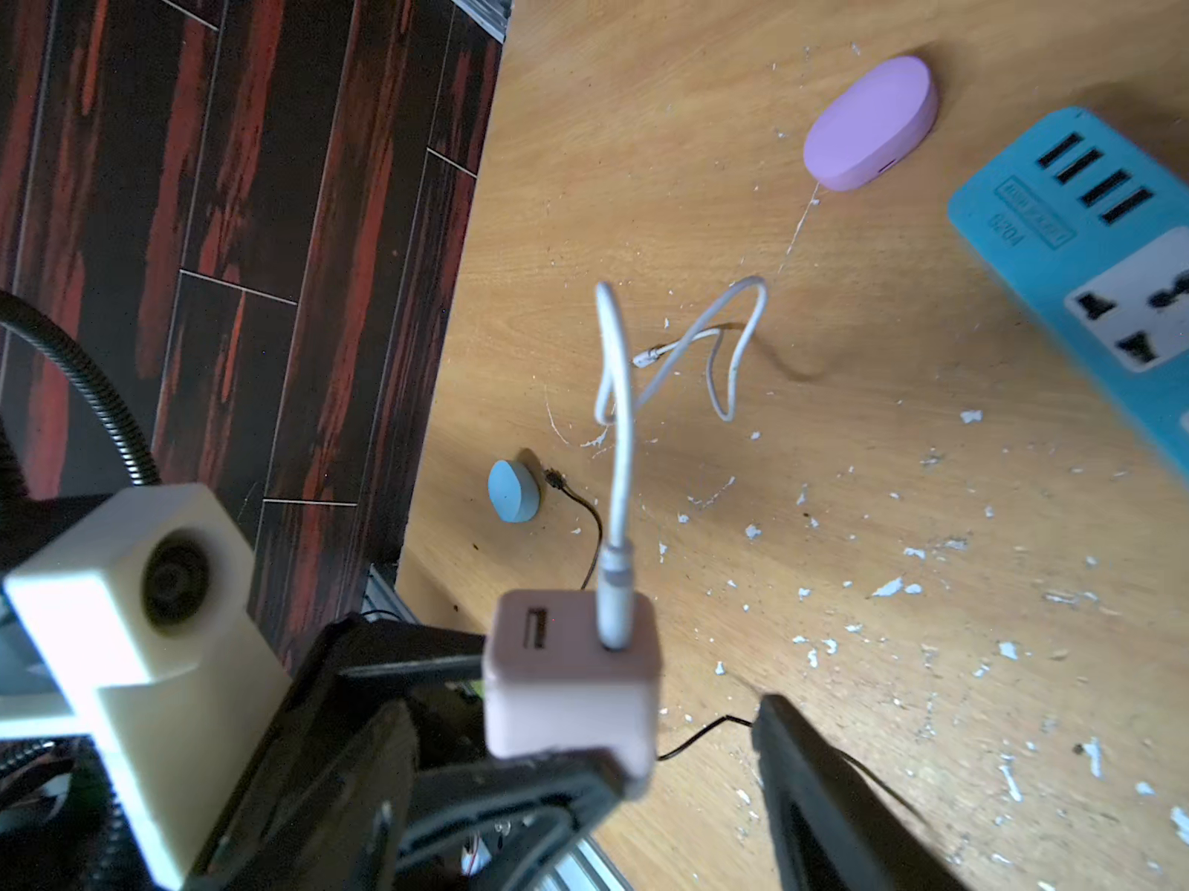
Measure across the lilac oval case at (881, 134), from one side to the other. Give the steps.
Actual size: about 4.4 cm
Edges: (845, 91), (901, 158)
Size in pixels = sqrt((901 - 845)^2 + (158 - 91)^2) = 87 px
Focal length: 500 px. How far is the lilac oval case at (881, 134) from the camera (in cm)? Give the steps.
Distance from the camera = focal length * actual size / size in pixels = 500 * 4.4 / 87 = 25.3 cm
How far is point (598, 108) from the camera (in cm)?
45.7
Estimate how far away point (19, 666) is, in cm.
9.1
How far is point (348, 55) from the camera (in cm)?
57.6
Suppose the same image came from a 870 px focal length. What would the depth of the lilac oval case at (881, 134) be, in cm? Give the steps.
Distance from the camera = focal length * actual size / size in pixels = 870 * 4.4 / 87 = 44.0 cm
